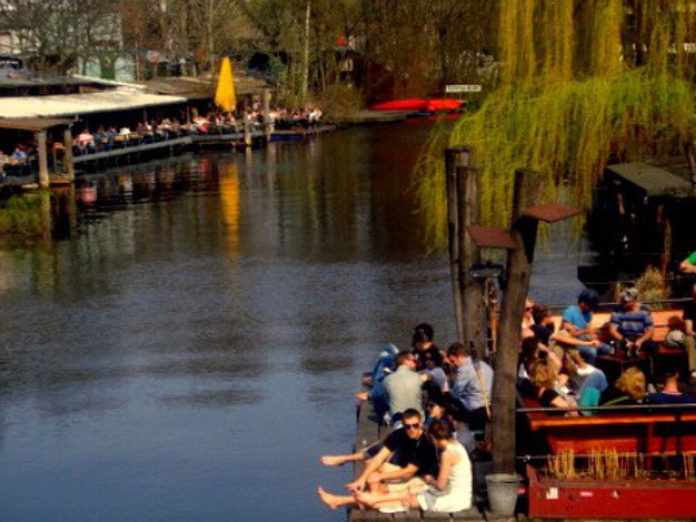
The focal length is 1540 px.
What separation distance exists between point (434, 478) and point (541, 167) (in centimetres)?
1063

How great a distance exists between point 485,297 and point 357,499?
5.64m

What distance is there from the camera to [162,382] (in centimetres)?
2318

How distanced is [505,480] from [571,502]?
0.61 m

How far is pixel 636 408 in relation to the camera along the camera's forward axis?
14.2m

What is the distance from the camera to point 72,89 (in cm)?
7430

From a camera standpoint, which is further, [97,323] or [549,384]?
[97,323]

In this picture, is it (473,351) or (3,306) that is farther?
(3,306)

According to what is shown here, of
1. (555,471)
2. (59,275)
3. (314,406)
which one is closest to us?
(555,471)

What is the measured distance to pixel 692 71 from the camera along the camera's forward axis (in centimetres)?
2405

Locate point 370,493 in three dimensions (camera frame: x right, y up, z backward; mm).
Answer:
(211, -2143, -14200)

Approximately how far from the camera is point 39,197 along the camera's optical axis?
2001 inches

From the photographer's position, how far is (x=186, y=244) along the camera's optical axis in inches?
1551

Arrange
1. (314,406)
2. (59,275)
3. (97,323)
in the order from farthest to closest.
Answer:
(59,275)
(97,323)
(314,406)

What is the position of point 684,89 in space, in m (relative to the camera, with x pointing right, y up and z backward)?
(5.15, 2.63, -23.68)

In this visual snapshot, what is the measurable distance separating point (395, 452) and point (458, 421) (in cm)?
130

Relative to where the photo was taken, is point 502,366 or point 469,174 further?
point 469,174

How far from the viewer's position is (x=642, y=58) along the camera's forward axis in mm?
24351

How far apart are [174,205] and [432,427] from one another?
35915 millimetres

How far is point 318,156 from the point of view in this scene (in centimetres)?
6742

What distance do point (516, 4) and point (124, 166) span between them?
142 ft

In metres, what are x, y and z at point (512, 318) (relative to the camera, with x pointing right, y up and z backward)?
(1.51, -0.52, -14.14)

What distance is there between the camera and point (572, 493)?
1368 cm
